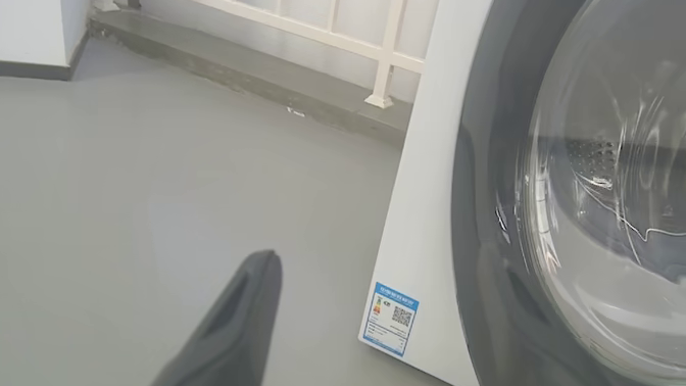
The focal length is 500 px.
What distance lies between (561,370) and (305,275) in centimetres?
89.2

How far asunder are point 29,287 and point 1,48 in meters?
1.013

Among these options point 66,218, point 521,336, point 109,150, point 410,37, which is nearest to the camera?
point 521,336

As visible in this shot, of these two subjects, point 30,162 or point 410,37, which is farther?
point 410,37

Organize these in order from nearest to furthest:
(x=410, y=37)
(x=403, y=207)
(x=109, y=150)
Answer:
1. (x=403, y=207)
2. (x=109, y=150)
3. (x=410, y=37)

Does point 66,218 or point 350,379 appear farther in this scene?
point 66,218

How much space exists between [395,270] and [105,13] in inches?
67.05

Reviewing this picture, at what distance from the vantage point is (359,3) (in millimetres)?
1575

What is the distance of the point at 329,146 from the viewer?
4.919 feet

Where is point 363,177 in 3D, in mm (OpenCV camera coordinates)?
(61, -42, 1357)

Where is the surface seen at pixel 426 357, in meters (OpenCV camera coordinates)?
(0.124, 0.243, 0.724)

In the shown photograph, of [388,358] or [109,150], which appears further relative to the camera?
[109,150]

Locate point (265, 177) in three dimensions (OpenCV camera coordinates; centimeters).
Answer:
(-18.5, -3.8, 126.8)

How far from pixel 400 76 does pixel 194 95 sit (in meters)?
0.664

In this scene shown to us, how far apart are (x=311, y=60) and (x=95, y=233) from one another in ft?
3.559

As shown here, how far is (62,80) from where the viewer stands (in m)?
1.592

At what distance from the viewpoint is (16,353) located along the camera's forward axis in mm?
696

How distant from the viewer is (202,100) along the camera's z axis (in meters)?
1.648

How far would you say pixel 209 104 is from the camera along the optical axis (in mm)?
1631

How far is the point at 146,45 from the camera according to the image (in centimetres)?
182.5

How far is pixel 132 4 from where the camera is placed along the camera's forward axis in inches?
76.85

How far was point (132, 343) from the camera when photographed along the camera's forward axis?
74.1 centimetres

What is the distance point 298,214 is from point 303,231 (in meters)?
0.069
